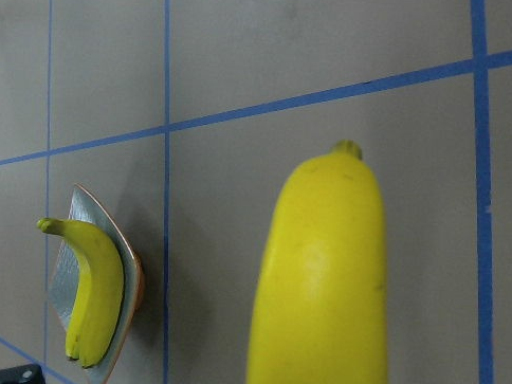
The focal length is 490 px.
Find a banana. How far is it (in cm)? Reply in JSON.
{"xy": [316, 380], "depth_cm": 12.0}
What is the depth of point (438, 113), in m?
0.366
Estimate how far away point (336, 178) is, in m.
0.155
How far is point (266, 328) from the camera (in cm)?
13.2
